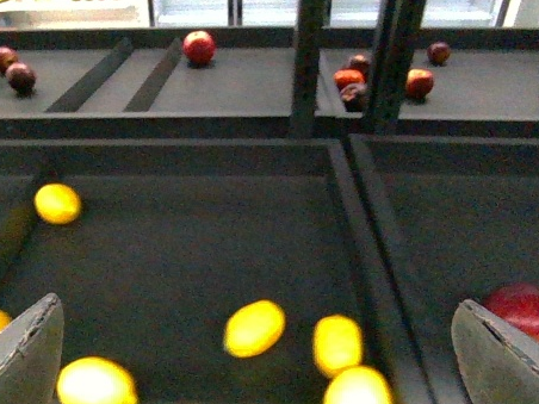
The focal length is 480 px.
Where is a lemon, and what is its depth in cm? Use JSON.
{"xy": [256, 324], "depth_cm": 57.6}
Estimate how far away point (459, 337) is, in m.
0.100
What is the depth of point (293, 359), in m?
0.574
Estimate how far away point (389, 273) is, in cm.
60.3
